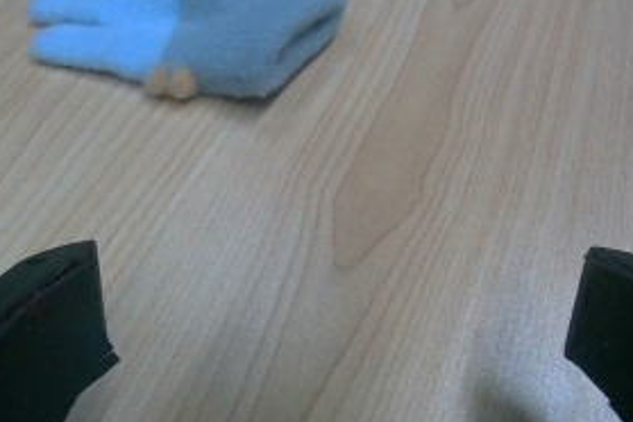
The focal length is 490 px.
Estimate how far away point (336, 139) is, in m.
0.154
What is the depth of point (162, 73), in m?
0.167
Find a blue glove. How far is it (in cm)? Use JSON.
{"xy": [212, 35], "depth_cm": 16.3}
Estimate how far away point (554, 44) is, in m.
0.174
